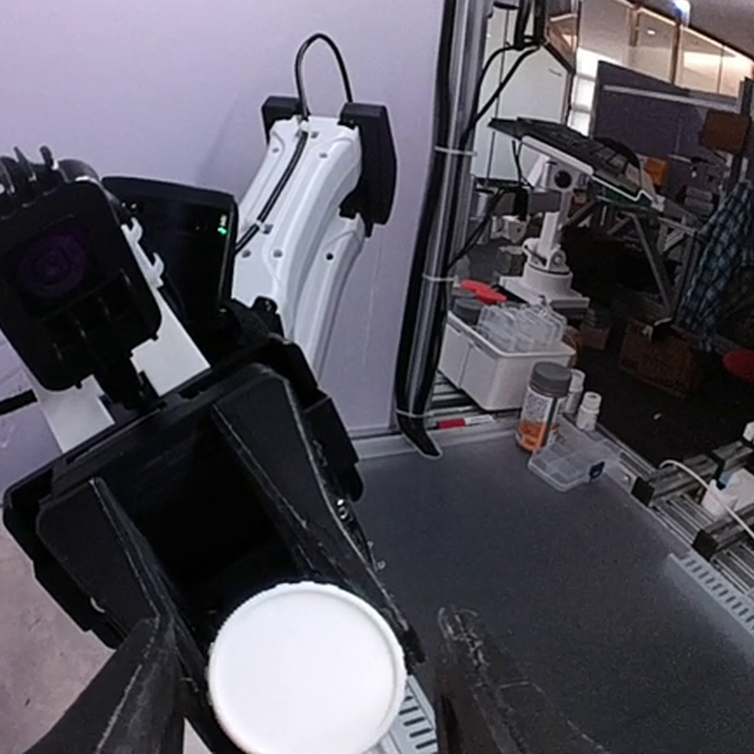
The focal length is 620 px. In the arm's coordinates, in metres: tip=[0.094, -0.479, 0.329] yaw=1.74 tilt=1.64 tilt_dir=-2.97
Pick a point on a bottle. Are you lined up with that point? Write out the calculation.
Bottle: at (307, 669)
Where the gripper would land if it went straight down: below the picture
Gap right in the picture ≈ -0.002 m
Gap up in the picture ≈ -0.016 m, after correcting for the viewing angle (in raw pixels, the point is above the landing spot)
Picture right, in the arm's axes = (cos(yaw), sin(yaw)) = (cos(1.74), sin(1.74)) = (-0.168, 0.986)
Picture up, in the arm's axes = (-sin(yaw), cos(yaw)) = (-0.986, -0.168)
Move = gap right × picture right + gap up × picture up = -0.002 × (-0.168, 0.986) + (-0.016) × (-0.986, -0.168) = (0.016, 0.001) m
Goal = tip + move = (0.094, -0.479) + (0.016, 0.001) = (0.110, -0.478) m
Distance to move = √(0.016² + 0.001²) = 0.016 m
Lined up (within 0.02 m)? 0.016 < 0.02, so yes
